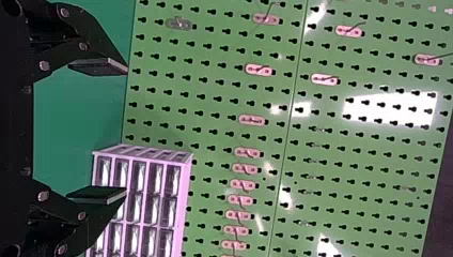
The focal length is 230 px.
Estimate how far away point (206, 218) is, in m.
0.713
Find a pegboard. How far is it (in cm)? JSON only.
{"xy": [348, 139], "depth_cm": 69.9}
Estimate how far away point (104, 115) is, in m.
0.571
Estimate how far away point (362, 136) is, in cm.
72.3
